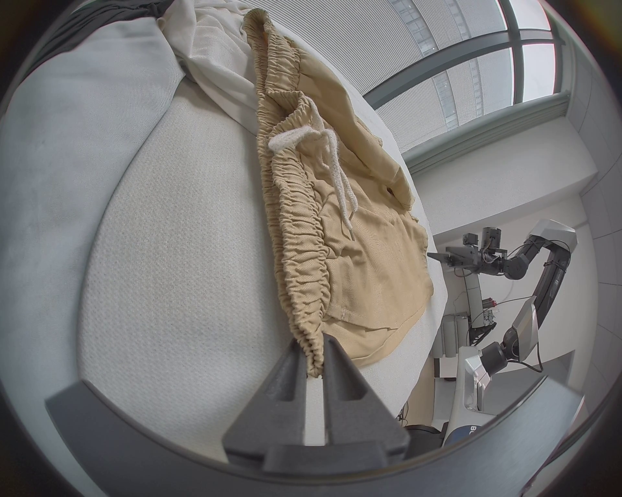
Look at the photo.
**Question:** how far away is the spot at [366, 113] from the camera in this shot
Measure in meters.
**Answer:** Around 0.554 m.

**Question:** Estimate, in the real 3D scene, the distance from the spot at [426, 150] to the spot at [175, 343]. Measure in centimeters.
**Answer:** Approximately 209.2 cm.

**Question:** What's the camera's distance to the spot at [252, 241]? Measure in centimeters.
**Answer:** About 9.2 cm from the camera.

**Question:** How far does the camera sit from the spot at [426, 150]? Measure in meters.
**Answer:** The depth is 1.358 m.

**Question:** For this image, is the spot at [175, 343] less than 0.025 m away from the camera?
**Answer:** no

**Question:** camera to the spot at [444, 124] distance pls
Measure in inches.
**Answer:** I'd estimate 44.4 in.

